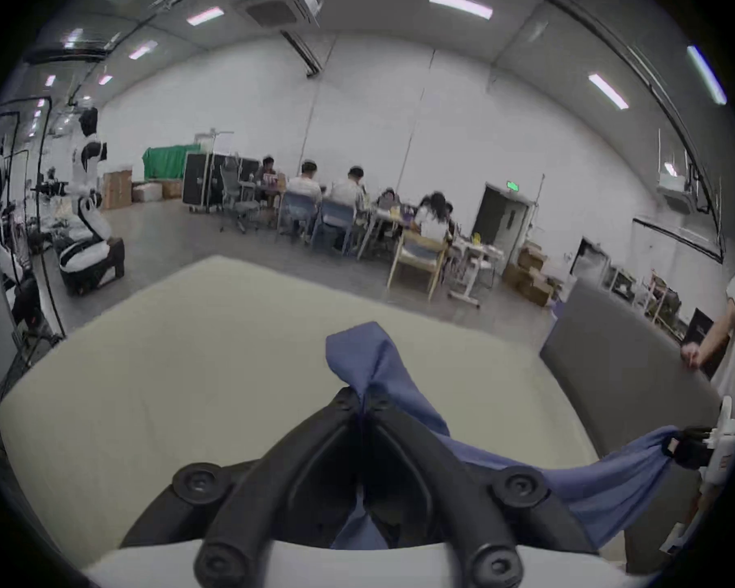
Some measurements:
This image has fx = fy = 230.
How far away does point 383,235 sit from the point where this was shot?
I'd estimate 4.35 metres.
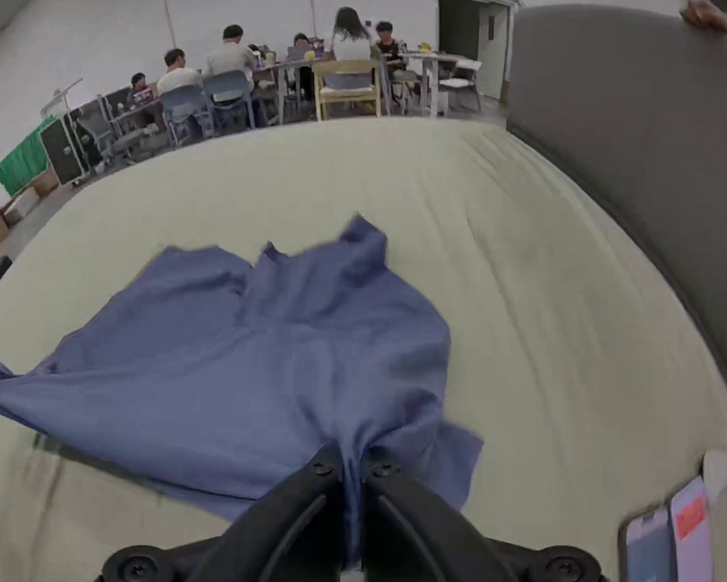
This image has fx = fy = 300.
How far away does point 509,172 sit from the point where this was shot?
I'd estimate 0.63 metres.
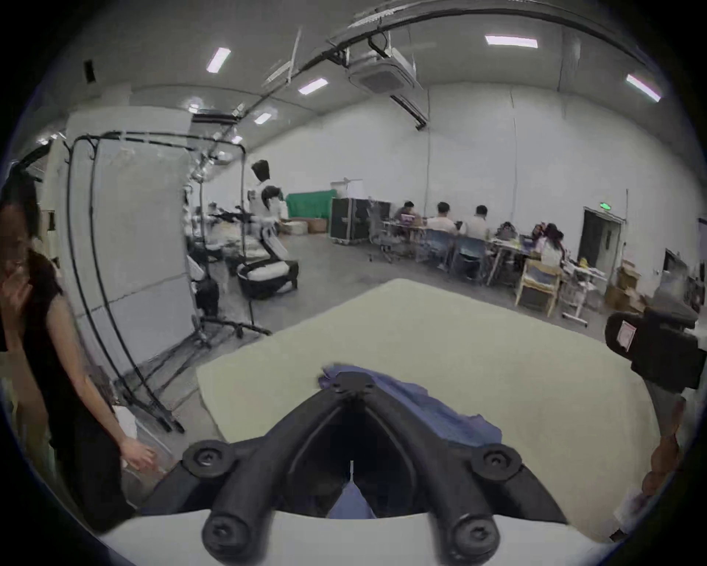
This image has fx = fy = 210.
How far away does point 491,419 sit from the point where this was shot?
I'd estimate 0.45 metres.
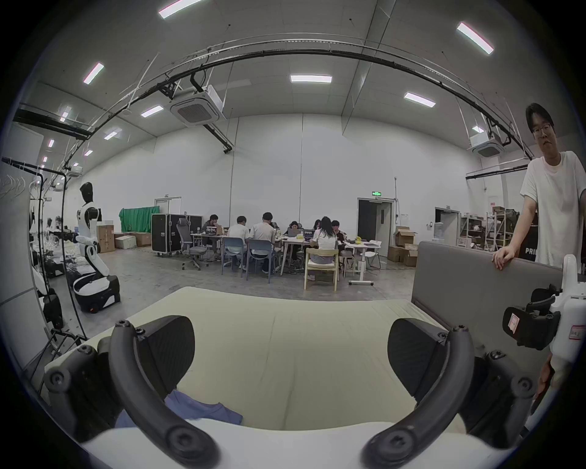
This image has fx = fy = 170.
How far away does point 392,128 sit from the point where this was shot?
I'd estimate 5.55 metres.
